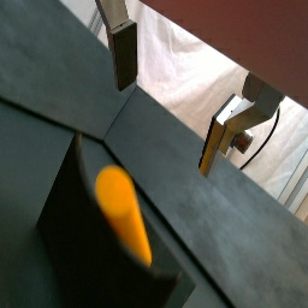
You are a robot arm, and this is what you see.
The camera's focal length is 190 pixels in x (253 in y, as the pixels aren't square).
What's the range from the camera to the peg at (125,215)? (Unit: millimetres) 123 mm.
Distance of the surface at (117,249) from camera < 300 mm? Yes.
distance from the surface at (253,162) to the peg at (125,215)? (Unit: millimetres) 475 mm.
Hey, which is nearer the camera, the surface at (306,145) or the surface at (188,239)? The surface at (188,239).
